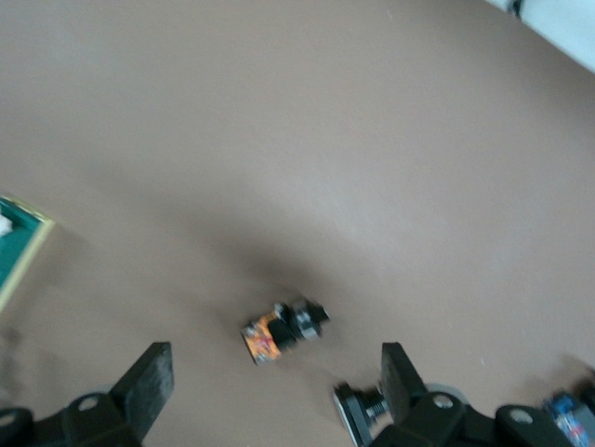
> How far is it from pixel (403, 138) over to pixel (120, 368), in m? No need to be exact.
Somewhere around 0.35 m.
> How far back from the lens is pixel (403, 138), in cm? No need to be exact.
34 cm from the camera.
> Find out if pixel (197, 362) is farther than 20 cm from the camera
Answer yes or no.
yes
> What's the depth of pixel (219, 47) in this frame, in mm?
It's roughly 341 mm from the lens.
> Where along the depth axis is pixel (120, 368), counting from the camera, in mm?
Looks like 351 mm.
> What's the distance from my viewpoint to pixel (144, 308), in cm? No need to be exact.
Depth: 35 cm.
